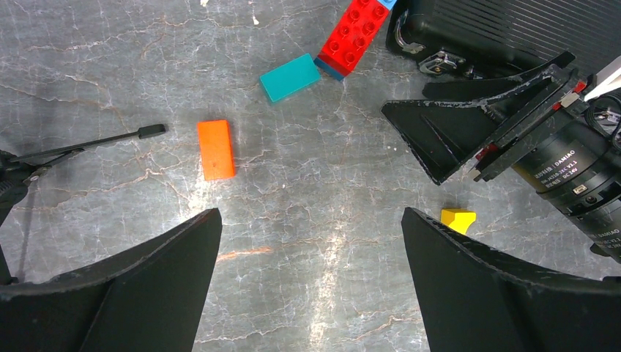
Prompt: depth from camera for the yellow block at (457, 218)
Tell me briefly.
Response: The depth of the yellow block at (457, 218) is 32.7cm.

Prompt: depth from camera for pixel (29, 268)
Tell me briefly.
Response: The depth of pixel (29, 268) is 27.6cm.

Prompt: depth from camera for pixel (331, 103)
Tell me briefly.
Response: The depth of pixel (331, 103) is 31.6cm.

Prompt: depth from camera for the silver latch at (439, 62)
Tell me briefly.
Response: The depth of the silver latch at (439, 62) is 29.3cm.

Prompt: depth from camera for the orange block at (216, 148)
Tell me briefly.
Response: The depth of the orange block at (216, 148) is 27.4cm.

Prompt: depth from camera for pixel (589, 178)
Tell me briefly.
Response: The depth of pixel (589, 178) is 21.0cm.

